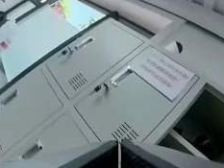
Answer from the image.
- How long would the printed notice @ (164, 73) be if I held it up to a ruler (mm)? Just the number.
= 247
- From where this photo was taken, how far away is the printed notice @ (164, 73) (mm)? Just the number.
= 560
- From the camera, how far is the locker bank @ (90, 87) (mm)? Just the number.
= 563
